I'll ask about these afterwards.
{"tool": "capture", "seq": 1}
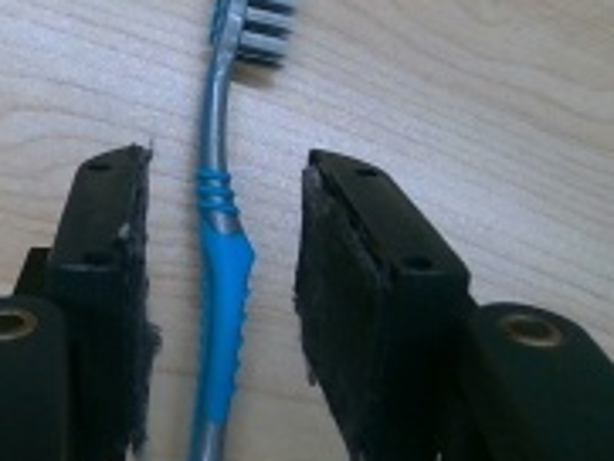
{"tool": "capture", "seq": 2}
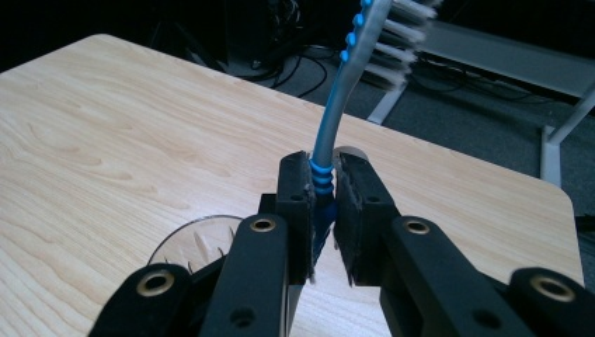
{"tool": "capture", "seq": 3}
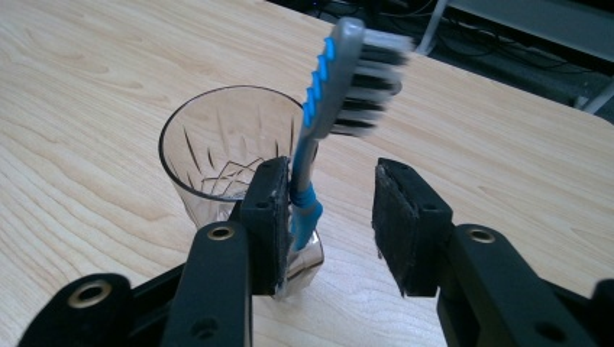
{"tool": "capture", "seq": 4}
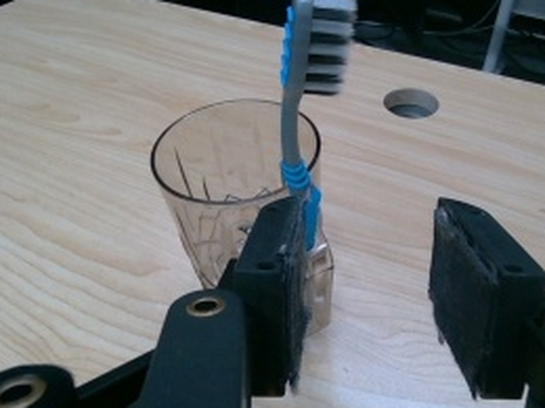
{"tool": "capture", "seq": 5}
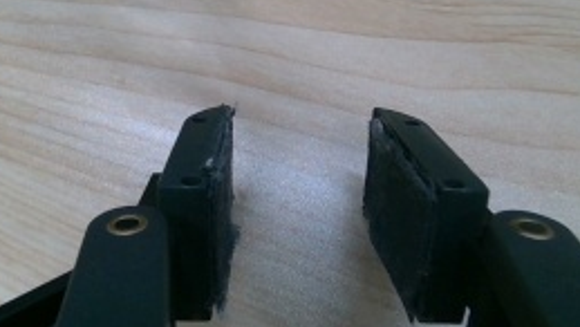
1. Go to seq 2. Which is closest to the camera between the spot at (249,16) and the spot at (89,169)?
The spot at (89,169)
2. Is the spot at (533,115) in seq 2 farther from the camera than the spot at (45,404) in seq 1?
Yes
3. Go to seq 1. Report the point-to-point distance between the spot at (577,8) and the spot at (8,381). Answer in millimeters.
178 mm
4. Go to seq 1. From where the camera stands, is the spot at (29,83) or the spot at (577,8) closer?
The spot at (29,83)
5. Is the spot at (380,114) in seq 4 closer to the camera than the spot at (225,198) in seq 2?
No
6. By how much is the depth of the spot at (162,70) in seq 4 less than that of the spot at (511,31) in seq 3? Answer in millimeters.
1155 mm
